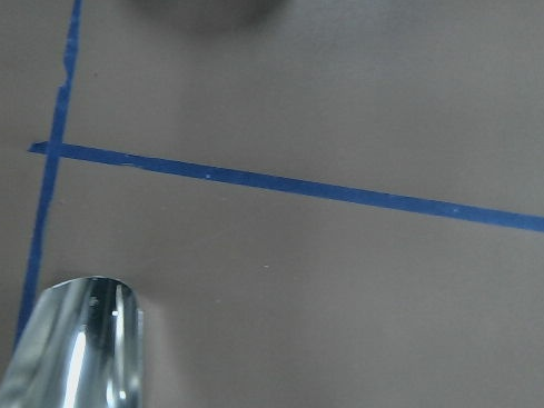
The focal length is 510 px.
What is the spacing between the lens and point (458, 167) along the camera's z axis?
1.147ft

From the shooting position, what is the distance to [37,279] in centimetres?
36.7

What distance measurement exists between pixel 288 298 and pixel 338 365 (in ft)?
0.184

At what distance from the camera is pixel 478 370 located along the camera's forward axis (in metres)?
0.346

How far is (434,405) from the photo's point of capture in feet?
1.139

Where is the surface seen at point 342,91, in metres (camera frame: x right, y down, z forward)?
(0.049, -0.078, 0.356)

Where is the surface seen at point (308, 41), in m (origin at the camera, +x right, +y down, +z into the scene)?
(0.026, -0.114, 0.358)

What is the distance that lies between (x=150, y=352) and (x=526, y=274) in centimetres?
26.1

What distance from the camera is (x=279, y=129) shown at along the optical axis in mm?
358

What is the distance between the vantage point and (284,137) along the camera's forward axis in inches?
14.08

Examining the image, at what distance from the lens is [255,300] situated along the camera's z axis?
1.170 feet

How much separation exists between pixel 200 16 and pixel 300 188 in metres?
0.142

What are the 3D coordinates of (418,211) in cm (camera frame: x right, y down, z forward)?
(10.0, 0.5, 35.0)

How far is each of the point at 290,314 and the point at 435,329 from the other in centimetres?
9.7

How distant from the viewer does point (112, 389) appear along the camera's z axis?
1.136ft

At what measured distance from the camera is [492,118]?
34.9 centimetres

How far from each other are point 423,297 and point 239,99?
0.185 metres

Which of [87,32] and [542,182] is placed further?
[87,32]

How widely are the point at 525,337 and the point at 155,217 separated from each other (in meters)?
0.264
